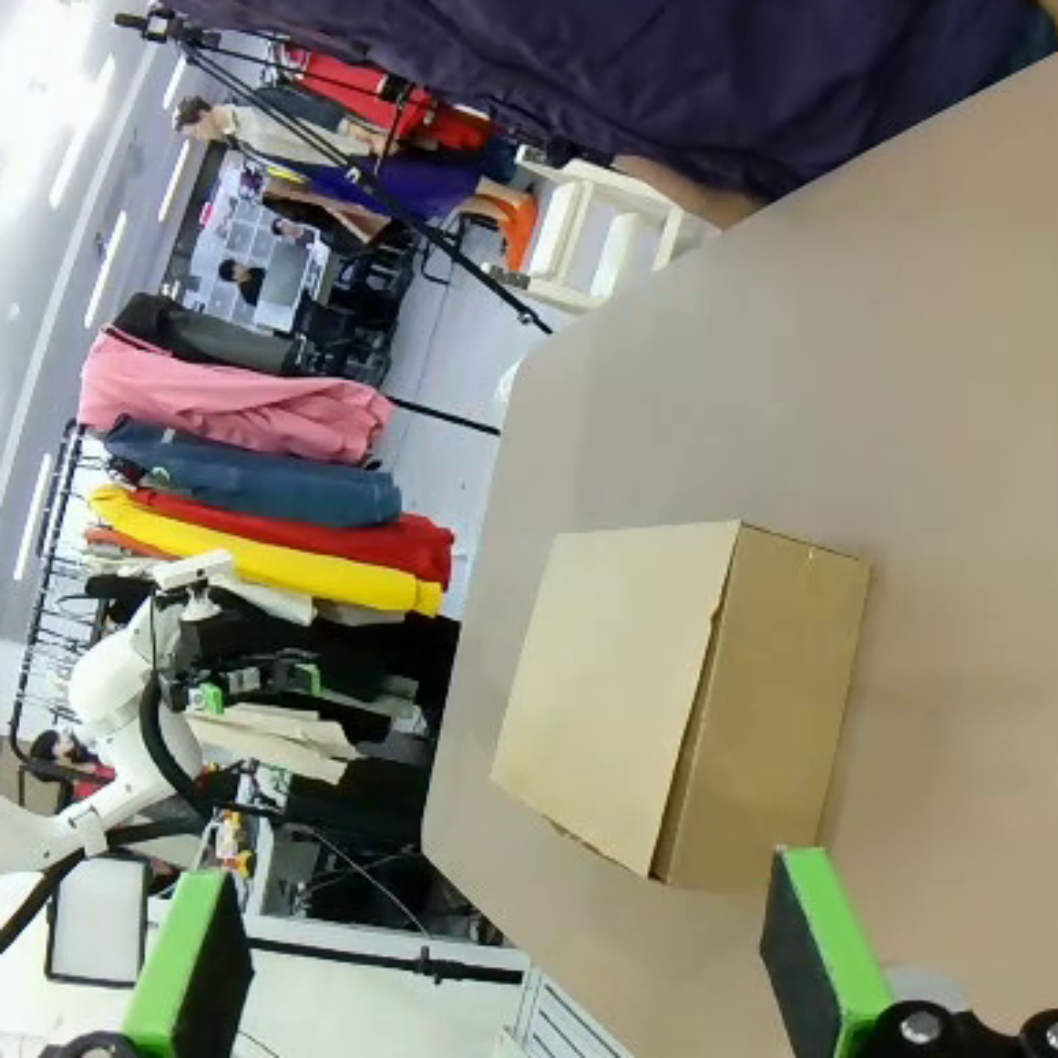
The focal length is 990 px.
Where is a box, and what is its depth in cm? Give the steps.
Pixel: (684, 671)
Edge pixels: (637, 873), (725, 523)
Apparent size = sqrt((725 - 637)^2 + (873 - 523)^2) = 361 px
Real size ≈ 17.8 cm
Depth = focal length * real size / apparent size = 990 * 17.8 / 361 = 48.8 cm
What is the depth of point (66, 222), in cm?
497.6
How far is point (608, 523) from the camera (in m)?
0.823
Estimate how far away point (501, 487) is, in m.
1.107
